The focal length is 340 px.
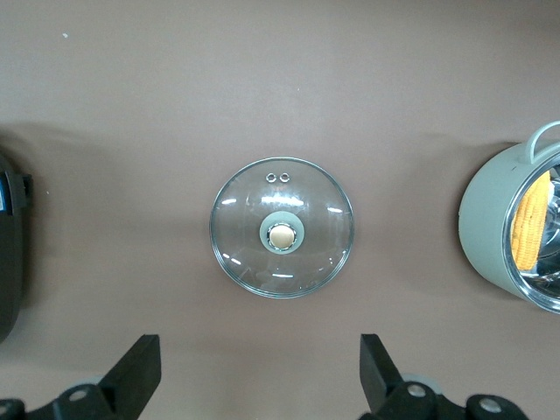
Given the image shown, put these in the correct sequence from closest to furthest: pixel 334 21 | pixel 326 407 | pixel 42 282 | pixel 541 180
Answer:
1. pixel 541 180
2. pixel 334 21
3. pixel 42 282
4. pixel 326 407

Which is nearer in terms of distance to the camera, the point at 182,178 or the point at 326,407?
the point at 182,178

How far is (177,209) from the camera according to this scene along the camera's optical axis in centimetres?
55.4

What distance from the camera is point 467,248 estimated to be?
0.541 m

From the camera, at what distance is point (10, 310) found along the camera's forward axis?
1.712 feet

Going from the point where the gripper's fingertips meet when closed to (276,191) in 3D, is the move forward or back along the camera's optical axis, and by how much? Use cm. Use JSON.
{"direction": "forward", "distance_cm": 38.7}

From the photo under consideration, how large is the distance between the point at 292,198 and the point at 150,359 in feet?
1.404

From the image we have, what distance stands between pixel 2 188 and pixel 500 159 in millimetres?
731

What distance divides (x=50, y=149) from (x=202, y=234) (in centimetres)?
27.5

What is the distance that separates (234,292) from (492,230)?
0.404m

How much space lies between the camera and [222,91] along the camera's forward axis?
1.728 ft

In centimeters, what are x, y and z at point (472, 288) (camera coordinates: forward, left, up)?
(58.6, -32.9, -13.0)

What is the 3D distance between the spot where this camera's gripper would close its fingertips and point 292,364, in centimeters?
48.2

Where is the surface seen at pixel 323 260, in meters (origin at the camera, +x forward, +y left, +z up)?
(0.572, -0.068, -0.078)

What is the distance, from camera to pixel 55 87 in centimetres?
52.1

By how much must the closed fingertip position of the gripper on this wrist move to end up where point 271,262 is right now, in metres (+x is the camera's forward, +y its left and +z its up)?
(0.407, 0.008, -0.019)

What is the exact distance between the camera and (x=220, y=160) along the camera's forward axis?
544 millimetres

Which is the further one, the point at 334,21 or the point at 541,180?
the point at 334,21

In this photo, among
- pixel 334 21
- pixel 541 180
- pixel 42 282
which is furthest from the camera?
pixel 42 282

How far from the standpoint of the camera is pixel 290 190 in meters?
0.552

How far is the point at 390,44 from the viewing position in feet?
1.708

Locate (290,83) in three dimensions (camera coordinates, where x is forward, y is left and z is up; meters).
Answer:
(0.527, -0.013, 0.203)

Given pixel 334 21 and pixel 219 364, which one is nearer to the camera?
pixel 334 21

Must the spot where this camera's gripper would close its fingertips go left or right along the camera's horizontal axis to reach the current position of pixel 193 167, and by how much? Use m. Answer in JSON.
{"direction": "left", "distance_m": 0.133}

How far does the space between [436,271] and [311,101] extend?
0.355 metres

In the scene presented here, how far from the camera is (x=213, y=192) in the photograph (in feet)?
1.811

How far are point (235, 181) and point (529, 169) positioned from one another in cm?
41.2
